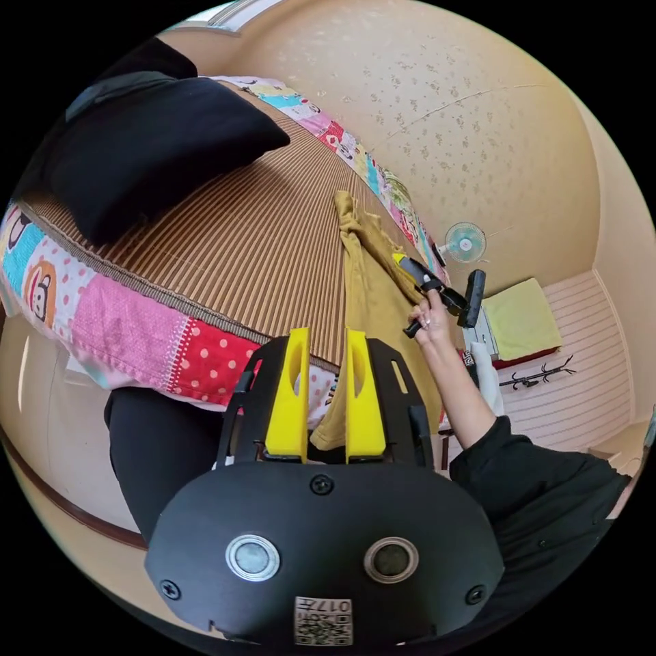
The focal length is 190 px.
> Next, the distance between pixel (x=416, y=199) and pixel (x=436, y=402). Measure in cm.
154.7 centimeters
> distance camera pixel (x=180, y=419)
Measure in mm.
173 millimeters
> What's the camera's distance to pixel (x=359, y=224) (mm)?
420 millimeters
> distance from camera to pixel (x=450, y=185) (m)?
1.078 meters
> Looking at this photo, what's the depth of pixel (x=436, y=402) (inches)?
20.7 inches
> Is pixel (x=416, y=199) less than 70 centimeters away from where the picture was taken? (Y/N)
N
